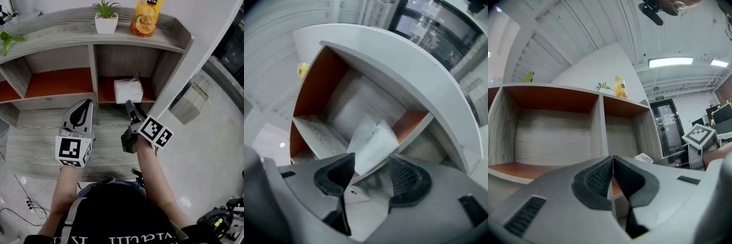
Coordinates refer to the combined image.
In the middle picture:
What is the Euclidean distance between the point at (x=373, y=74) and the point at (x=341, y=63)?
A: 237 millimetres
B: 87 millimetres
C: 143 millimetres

C

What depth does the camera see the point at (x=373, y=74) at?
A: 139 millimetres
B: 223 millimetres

A

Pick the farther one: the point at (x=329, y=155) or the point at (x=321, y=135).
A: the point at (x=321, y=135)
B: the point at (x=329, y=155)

A

